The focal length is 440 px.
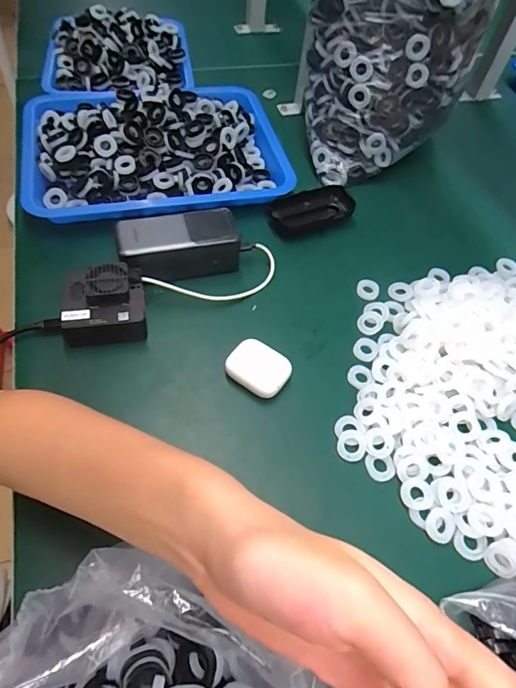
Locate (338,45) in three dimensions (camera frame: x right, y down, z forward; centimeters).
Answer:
(9.7, -36.0, 53.4)

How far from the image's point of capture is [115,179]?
52.8 cm

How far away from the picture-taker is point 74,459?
0.247 m

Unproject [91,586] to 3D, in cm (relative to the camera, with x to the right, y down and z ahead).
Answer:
(-9.4, 13.6, 24.7)

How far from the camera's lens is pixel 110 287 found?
1.364 ft

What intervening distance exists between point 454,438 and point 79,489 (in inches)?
12.72

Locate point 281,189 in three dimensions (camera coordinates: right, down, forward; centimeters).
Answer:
(2.9, -19.5, 55.5)

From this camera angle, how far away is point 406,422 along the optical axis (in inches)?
15.66

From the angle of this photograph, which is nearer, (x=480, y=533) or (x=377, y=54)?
(x=480, y=533)

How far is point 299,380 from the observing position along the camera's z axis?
43.6 centimetres

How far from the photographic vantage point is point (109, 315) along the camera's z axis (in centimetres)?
41.5

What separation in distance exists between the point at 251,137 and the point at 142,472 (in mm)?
534

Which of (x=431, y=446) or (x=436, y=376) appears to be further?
(x=436, y=376)

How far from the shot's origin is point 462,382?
0.430 meters

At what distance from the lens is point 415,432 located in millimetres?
393

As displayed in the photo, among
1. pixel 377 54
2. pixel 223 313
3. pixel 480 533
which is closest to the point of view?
pixel 480 533

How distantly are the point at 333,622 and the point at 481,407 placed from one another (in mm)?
347

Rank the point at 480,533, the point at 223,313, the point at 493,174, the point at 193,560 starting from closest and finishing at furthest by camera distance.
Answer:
the point at 193,560 < the point at 480,533 < the point at 223,313 < the point at 493,174

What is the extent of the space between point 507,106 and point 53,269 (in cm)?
82.3

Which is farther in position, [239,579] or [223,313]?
[223,313]

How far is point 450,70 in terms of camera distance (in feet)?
1.807

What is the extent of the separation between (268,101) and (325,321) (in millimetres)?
450

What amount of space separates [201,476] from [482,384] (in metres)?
0.331
